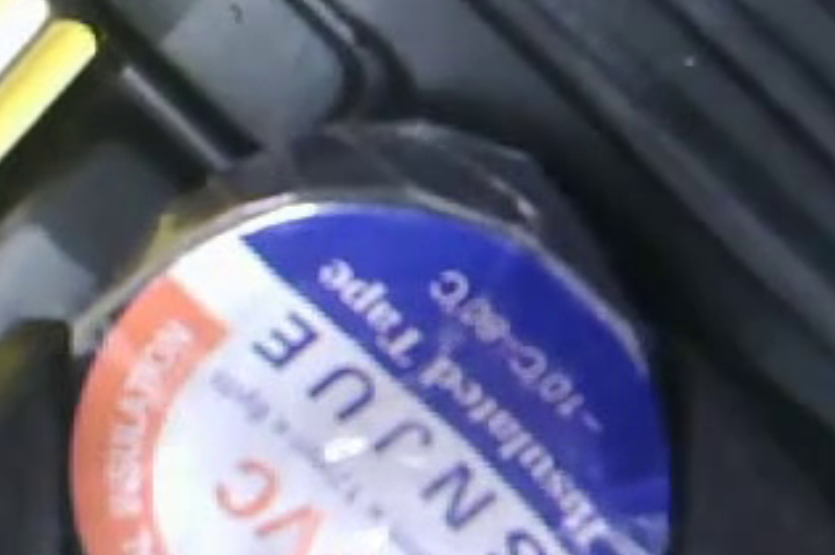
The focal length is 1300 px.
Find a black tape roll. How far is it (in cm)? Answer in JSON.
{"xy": [373, 482], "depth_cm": 10.8}
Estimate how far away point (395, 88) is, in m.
0.128
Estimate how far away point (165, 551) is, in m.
0.109
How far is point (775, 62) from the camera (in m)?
0.120
